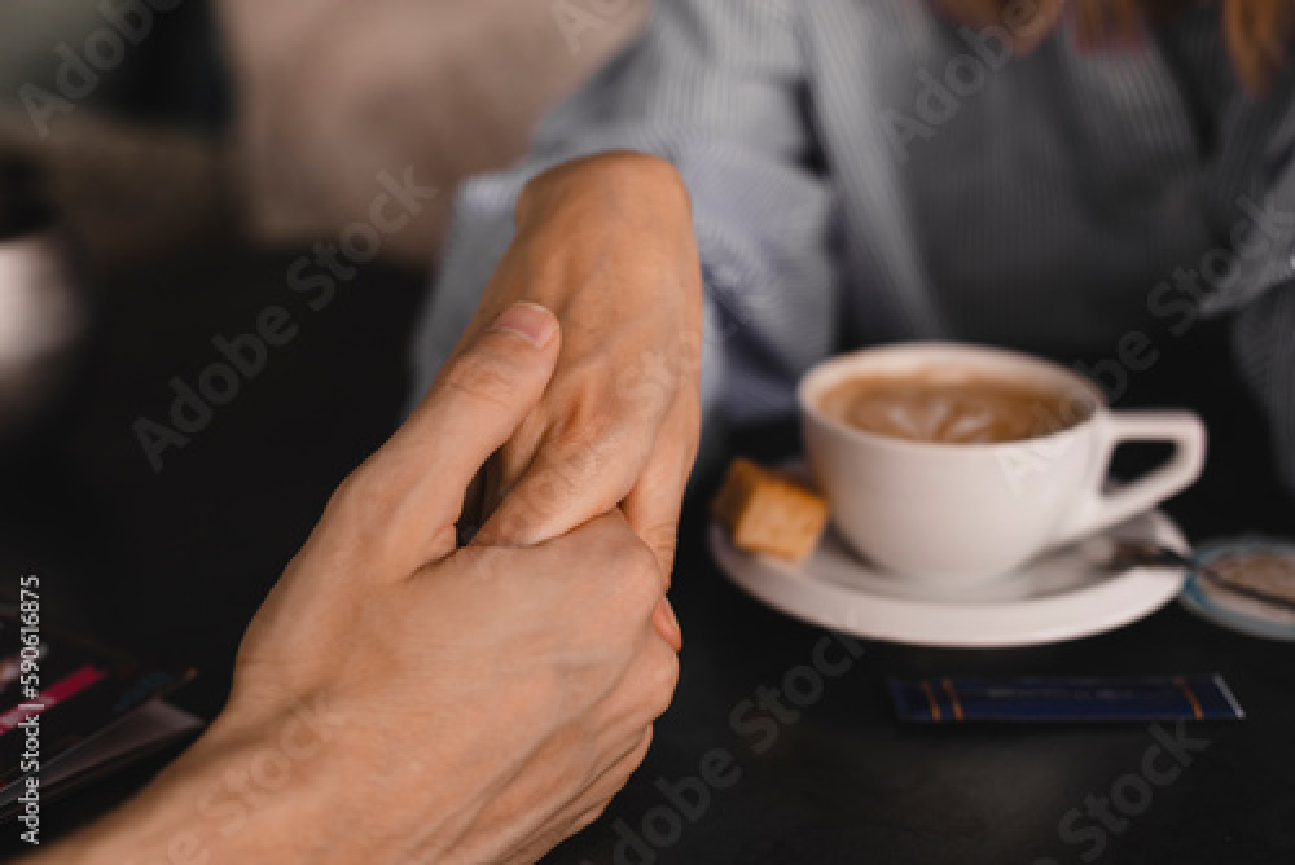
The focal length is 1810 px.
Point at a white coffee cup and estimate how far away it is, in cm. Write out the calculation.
Location: (985, 477)
Edges: (809, 462), (1203, 467)
Span in pixels = sqrt((1203 - 809)**2 + (467 - 462)**2) = 394 px
True span ~ 12.2 cm
Depth = focal length * true span / span in pixels = 1810 * 12.2 / 394 = 56.0 cm
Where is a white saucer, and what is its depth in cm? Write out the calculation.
Location: (964, 609)
Edges: (731, 578), (1182, 584)
Span in pixels = sqrt((1182 - 731)**2 + (584 - 578)**2) = 451 px
True span ~ 13.7 cm
Depth = focal length * true span / span in pixels = 1810 * 13.7 / 451 = 55.0 cm
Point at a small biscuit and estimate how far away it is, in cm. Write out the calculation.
Location: (767, 511)
Edges: (721, 488), (817, 537)
Span in pixels = sqrt((817 - 721)**2 + (537 - 488)**2) = 108 px
True span ~ 3.4 cm
Depth = focal length * true span / span in pixels = 1810 * 3.4 / 108 = 57.0 cm
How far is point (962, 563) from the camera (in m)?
0.562
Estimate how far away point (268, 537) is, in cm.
60.3
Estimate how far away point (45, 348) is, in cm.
61.3
